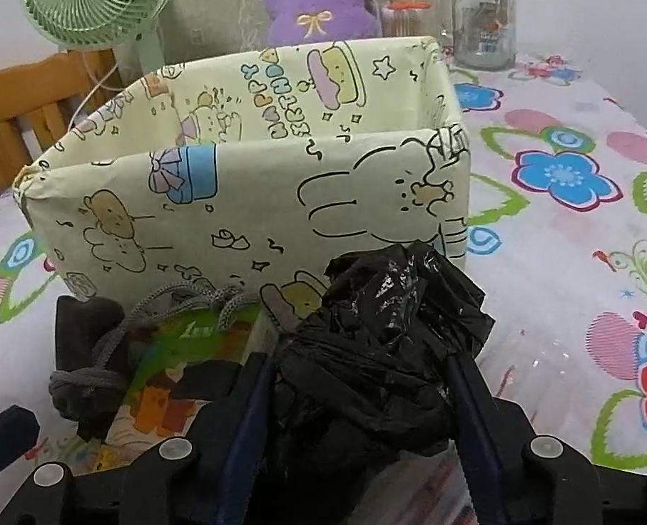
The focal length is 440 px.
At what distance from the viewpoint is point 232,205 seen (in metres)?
0.15

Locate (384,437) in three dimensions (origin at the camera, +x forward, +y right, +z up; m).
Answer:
(0.103, 0.015, -0.044)

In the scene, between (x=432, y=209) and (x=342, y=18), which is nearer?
(x=432, y=209)

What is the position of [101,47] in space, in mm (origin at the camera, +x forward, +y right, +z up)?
(456, -286, 267)

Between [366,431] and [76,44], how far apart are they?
1.846ft

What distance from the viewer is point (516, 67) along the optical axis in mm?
480

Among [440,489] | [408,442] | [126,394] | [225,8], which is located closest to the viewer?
[408,442]

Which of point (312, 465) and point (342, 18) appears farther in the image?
point (342, 18)

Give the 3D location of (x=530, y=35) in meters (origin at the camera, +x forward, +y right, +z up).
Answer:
(0.555, 0.312, 0.351)

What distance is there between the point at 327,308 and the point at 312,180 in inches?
1.75

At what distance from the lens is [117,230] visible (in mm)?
169

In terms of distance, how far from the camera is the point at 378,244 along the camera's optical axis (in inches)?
6.21

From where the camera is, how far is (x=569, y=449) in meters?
0.07

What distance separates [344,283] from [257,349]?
64 millimetres

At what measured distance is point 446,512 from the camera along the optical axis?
12.8 centimetres

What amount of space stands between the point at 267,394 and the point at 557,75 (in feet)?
1.72

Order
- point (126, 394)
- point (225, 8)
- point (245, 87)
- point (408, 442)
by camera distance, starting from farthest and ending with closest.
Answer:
1. point (225, 8)
2. point (245, 87)
3. point (126, 394)
4. point (408, 442)

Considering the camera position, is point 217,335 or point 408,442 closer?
point 408,442

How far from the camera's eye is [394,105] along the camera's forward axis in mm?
264

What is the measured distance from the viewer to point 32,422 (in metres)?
0.14

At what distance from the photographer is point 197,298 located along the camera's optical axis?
183mm

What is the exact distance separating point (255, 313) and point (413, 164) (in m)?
0.09

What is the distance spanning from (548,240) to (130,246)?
21.8 centimetres
